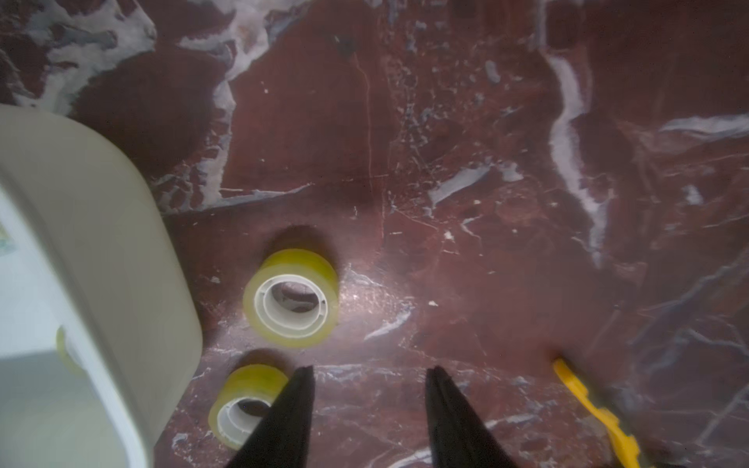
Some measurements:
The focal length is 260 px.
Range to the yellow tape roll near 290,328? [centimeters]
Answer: about 13.9 cm
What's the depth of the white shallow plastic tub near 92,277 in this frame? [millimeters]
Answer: about 82 mm
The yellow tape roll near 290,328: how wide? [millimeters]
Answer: about 46 mm
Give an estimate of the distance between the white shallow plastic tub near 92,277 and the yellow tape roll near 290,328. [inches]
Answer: about 3.2 in
